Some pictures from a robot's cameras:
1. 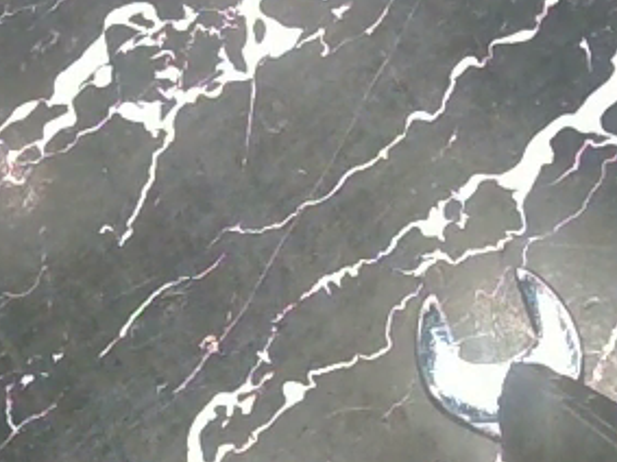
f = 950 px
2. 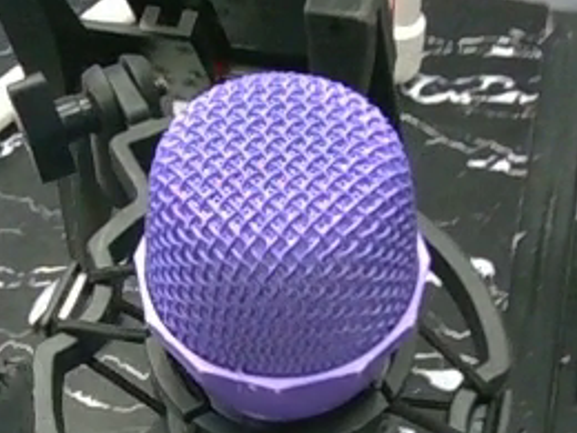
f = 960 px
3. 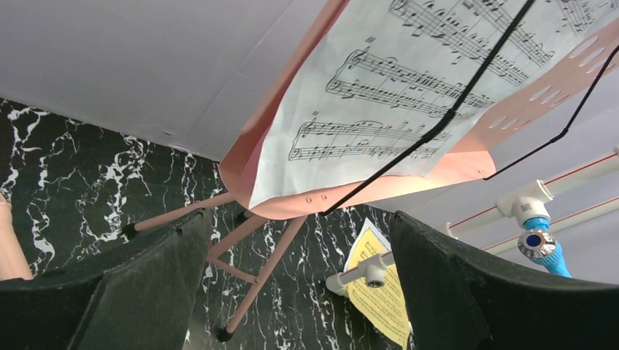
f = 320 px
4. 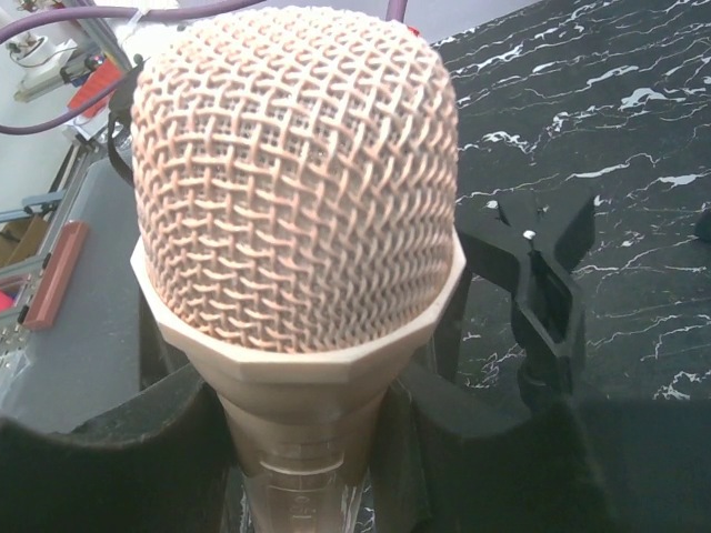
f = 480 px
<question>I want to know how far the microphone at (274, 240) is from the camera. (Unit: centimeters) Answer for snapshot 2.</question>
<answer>13.8 centimeters</answer>
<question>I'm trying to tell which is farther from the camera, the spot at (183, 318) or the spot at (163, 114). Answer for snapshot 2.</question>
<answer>the spot at (163, 114)</answer>
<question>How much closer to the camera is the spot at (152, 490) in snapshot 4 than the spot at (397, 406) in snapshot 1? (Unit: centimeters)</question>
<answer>23.0 centimeters</answer>
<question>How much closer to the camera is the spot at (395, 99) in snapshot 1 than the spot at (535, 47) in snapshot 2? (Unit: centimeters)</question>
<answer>38.5 centimeters</answer>
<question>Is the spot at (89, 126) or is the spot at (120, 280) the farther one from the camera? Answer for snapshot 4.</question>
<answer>the spot at (89, 126)</answer>
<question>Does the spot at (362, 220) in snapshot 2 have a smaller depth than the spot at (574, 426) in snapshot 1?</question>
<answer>no</answer>
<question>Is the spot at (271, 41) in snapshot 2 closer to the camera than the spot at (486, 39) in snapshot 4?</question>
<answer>yes</answer>
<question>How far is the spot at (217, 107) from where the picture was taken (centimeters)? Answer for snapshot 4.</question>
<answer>5.6 centimeters</answer>
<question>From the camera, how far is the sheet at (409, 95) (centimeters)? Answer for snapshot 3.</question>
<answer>17.6 centimeters</answer>
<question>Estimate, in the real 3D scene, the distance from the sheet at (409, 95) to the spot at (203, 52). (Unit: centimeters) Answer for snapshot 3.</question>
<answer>42.4 centimeters</answer>
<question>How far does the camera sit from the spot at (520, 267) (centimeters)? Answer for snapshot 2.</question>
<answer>56.7 centimeters</answer>
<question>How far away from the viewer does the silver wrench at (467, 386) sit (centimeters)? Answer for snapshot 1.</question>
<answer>28.5 centimeters</answer>
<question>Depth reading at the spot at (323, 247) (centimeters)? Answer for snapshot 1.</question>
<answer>30.8 centimeters</answer>
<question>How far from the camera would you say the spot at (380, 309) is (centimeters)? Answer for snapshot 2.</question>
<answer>15.1 centimeters</answer>
